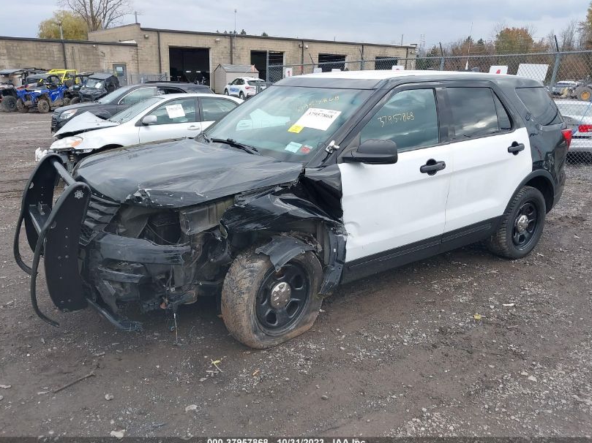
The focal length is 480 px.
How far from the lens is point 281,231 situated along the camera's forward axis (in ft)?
11.1

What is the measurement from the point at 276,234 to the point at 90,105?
32.5 ft

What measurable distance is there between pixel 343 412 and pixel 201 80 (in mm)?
44416

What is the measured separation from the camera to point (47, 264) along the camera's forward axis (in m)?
2.81

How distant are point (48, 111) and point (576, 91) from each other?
2307 cm

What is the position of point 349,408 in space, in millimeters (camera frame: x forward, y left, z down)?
(2914, -323, 1133)

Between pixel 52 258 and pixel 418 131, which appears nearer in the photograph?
pixel 52 258

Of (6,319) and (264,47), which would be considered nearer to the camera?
(6,319)

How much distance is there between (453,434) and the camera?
2.73m

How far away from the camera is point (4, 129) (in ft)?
55.0

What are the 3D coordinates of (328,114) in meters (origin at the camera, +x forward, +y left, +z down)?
(3.73, -0.25, -0.84)

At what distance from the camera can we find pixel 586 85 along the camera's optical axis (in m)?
12.6

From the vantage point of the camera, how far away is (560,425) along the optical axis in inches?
112

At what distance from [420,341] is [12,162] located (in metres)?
10.00

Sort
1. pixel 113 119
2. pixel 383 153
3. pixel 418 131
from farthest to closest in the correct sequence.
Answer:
pixel 113 119, pixel 418 131, pixel 383 153

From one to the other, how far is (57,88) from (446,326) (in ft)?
83.1

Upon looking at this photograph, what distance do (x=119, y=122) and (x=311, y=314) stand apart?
20.1ft

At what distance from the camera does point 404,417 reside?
9.35 ft

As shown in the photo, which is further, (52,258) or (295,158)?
(295,158)

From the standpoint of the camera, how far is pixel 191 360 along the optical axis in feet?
10.9

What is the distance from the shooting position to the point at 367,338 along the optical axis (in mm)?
3680

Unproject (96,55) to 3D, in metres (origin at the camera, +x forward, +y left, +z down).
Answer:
(39.67, 16.60, -13.82)

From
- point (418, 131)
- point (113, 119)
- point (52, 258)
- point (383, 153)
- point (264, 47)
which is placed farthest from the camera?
point (264, 47)
